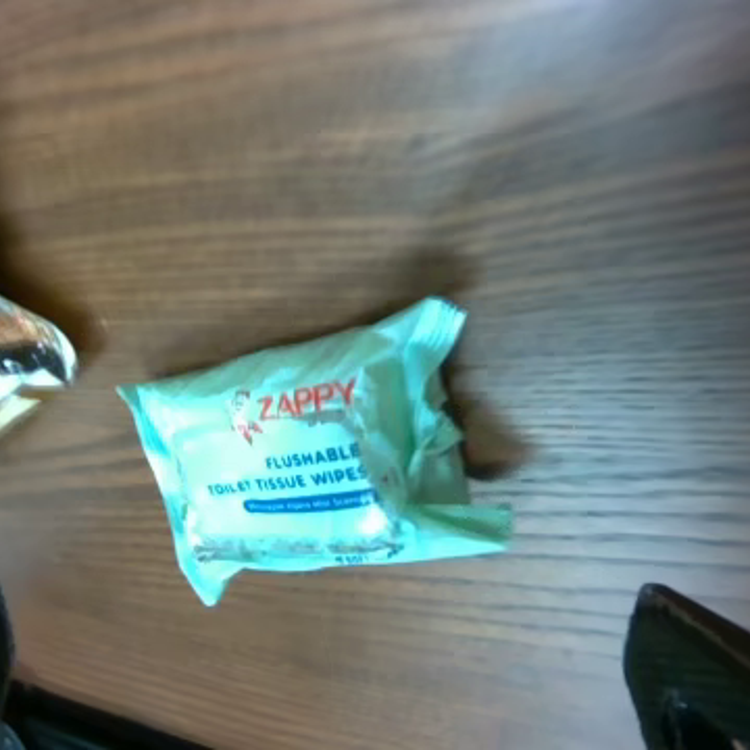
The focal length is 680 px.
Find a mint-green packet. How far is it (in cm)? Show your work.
Position in the image: (301, 438)
Opposite edges: (289, 346), (341, 565)
Apparent span = √((341 − 289)² + (565 − 346)²) = 225 px
Actual span ≈ 6.2 cm
Depth = focal length × actual span / apparent span = 680 × 6.2 / 225 = 18.7 cm
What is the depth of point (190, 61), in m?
0.18
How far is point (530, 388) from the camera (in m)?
0.18
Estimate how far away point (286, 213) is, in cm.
19.0
